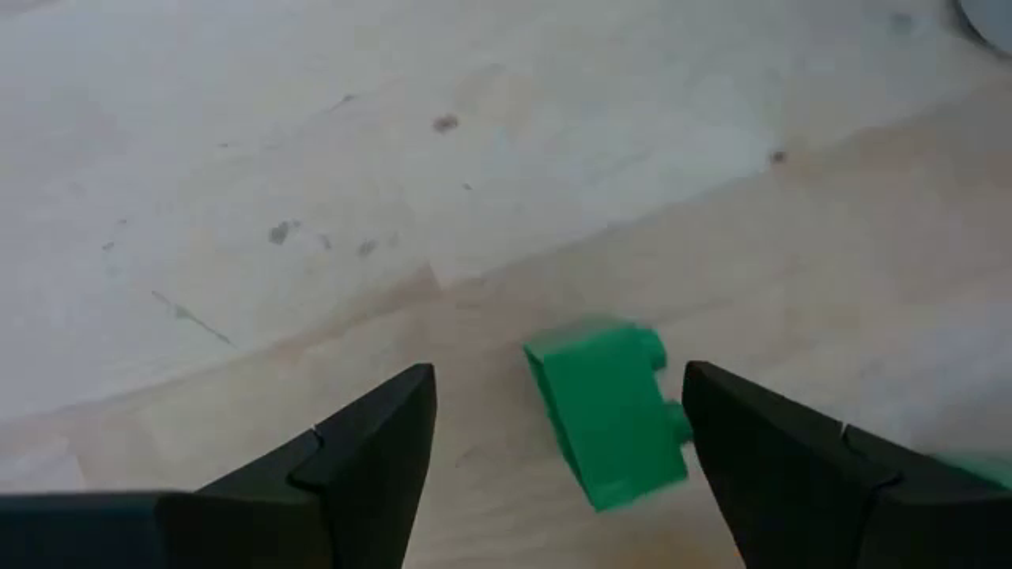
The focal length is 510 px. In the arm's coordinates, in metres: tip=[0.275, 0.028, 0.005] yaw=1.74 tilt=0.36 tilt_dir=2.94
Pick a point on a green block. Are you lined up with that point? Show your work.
Green block: pixel (595, 361)
Spot straight below the gripper: (557, 379)
Error right in the image ≈ 0.007 m
Error up in the image ≈ 0.005 m
Image right, in the arm's axes = (cos(yaw), sin(yaw)) = (cos(1.74), sin(1.74)) = (-0.168, 0.986)
Image up, in the arm's axes = (-sin(yaw), cos(yaw)) = (-0.986, -0.168)
Move = error right * image right + error up * image up = 0.007 * (-0.168, 0.986) + 0.005 * (-0.986, -0.168) = (-0.006, 0.006) m
Target = tip + move = (0.275, 0.028) + (-0.006, 0.006) = (0.269, 0.034) m
Length of the move = sqrt((-0.006)^2 + 0.006^2) = 0.008 m
Lined up (within 0.02 m)? 0.008 < 0.02, so yes
